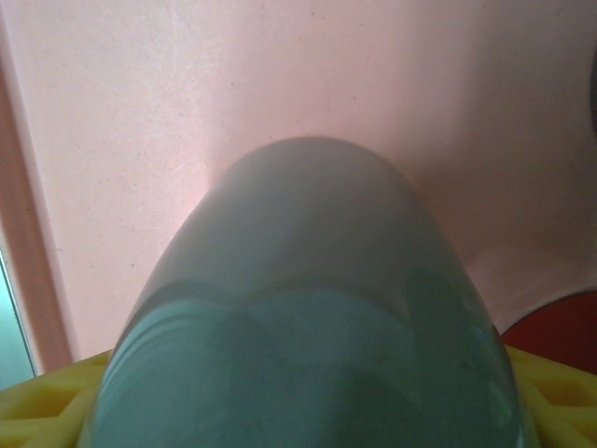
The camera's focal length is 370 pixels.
(1) Which of the point at <5, 320> or the point at <322, 279> is the shorter distance from the camera?
Solution: The point at <322, 279>
(2) the camera and the point at <181, 337> more than 4.5 centimetres apart? (yes/no)
Solution: Yes
(3) Which one is less deep in the scene, the point at <110, 321> or the point at <317, 254>?
Solution: The point at <317, 254>
(4) How far from the camera would you say the point at <117, 230> is? Round it. Spell it out.
Solution: Twelve centimetres
